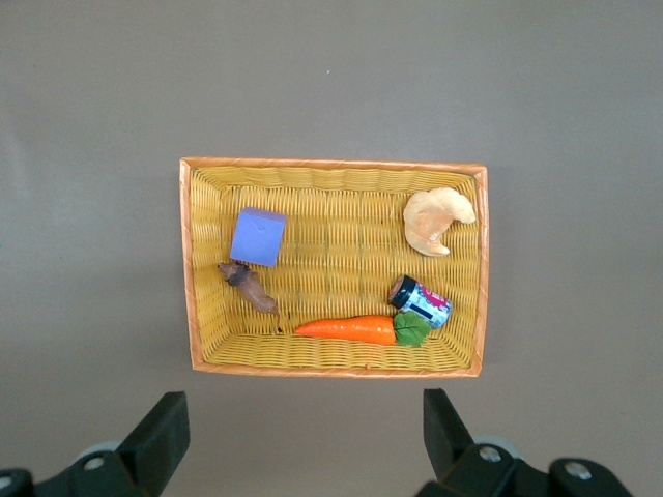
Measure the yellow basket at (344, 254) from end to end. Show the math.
Real size ≈ 39.3 cm
Edges: (184, 265), (487, 271)
Apparent size = √((487 - 184)² + (271 - 265)²) = 303 px
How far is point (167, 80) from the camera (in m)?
0.560
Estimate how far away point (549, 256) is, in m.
0.587
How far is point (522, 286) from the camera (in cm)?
59.2
